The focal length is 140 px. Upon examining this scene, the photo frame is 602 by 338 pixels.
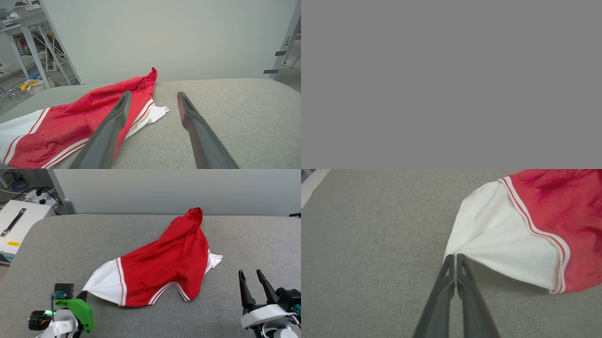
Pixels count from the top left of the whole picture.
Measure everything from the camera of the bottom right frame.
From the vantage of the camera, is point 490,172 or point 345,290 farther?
point 490,172

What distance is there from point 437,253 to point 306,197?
2.304ft

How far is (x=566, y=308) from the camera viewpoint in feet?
0.511

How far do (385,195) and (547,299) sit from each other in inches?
11.04

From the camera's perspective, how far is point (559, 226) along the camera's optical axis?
0.163 metres

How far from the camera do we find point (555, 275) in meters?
0.138

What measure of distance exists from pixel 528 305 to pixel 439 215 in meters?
0.165

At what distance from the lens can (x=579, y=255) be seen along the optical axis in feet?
0.464

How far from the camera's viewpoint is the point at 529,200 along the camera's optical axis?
0.587 feet

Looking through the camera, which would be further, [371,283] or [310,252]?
[310,252]

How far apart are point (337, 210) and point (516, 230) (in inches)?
11.14

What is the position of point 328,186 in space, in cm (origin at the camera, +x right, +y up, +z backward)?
(-25.1, 13.8, -26.1)

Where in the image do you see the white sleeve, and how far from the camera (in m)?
(495, 237), 0.140 m

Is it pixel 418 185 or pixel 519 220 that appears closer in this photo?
pixel 519 220

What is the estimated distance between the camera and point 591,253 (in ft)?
0.482

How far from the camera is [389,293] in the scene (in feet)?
0.541

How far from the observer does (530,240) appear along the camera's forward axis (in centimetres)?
14.2

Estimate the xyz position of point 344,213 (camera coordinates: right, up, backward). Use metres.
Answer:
(-0.178, 0.067, -0.219)
